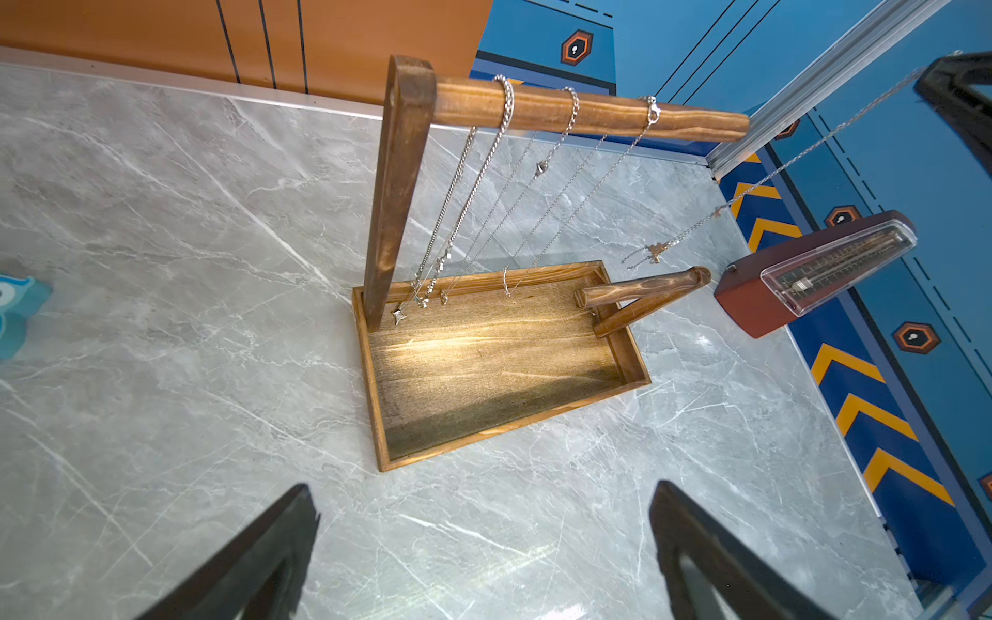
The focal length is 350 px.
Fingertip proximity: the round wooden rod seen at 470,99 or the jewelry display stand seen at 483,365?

round wooden rod

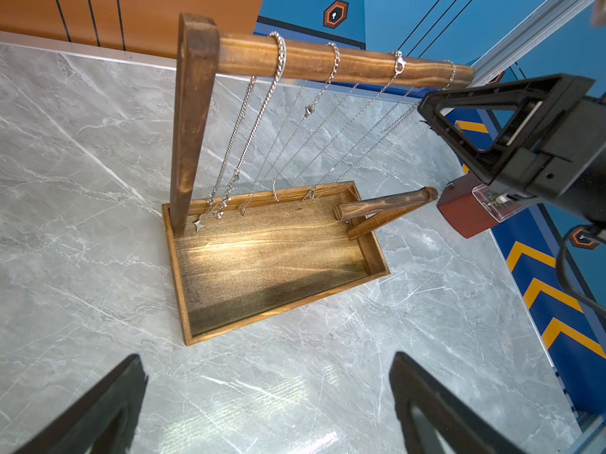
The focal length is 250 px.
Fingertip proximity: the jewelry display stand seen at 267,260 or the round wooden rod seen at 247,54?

round wooden rod

